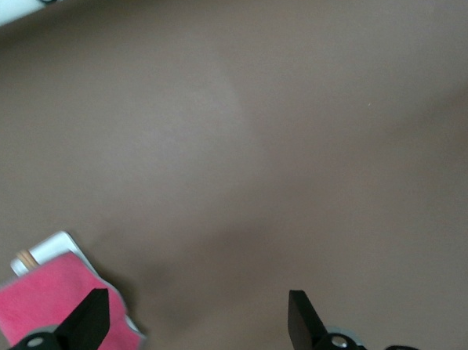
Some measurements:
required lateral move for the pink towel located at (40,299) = Left.
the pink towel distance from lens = 424 mm.
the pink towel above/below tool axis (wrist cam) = Down by 129 mm.
